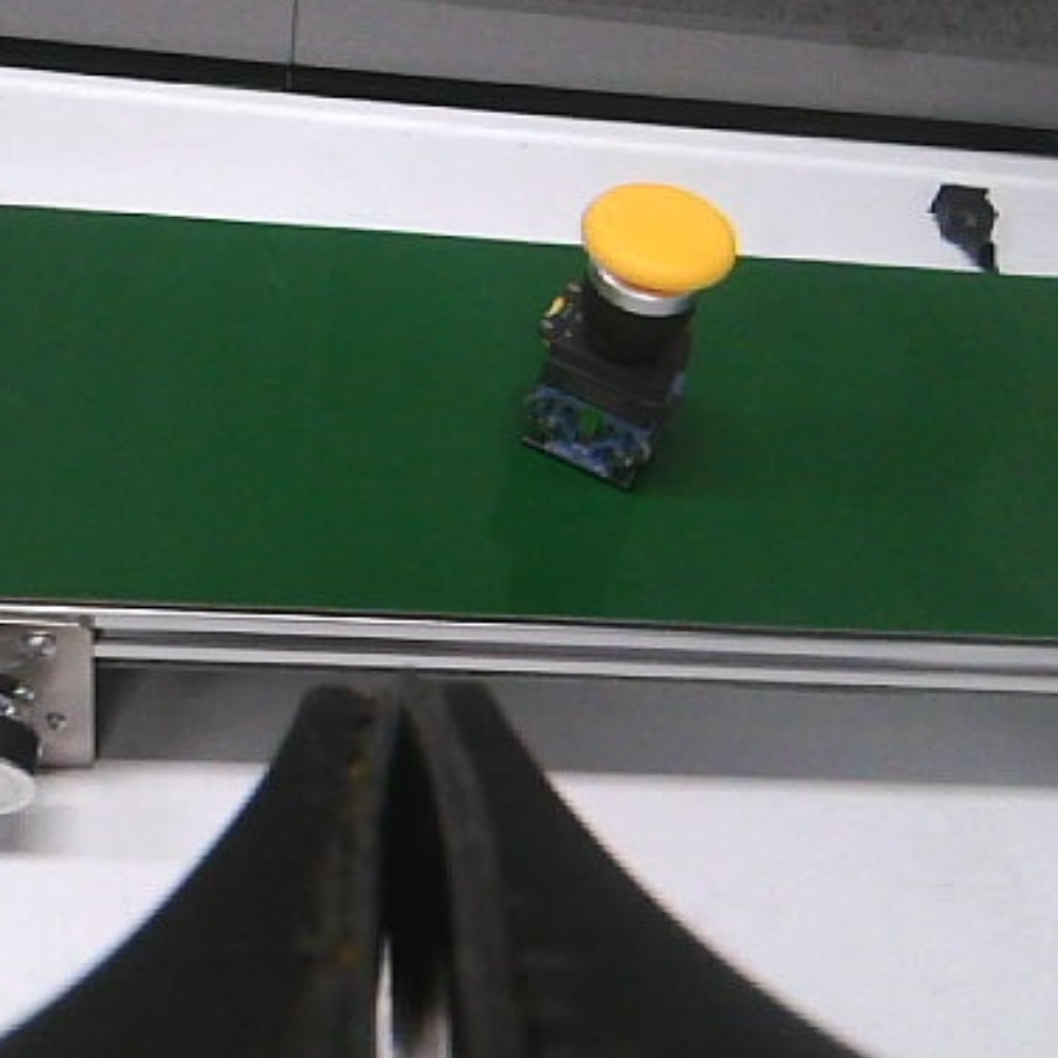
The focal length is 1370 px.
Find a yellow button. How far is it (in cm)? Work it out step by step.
Position in the image: (658, 239)
Endpoints: (585, 221), (736, 255)
Size in the image = √((736 - 585)² + (255 - 221)²) = 155 px
Actual size ≈ 3.7 cm
Distance = focal length · actual size / size in the image = 1370 · 3.7 / 155 = 32.7 cm
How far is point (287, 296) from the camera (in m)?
0.410
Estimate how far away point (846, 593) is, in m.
0.358
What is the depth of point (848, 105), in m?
0.618
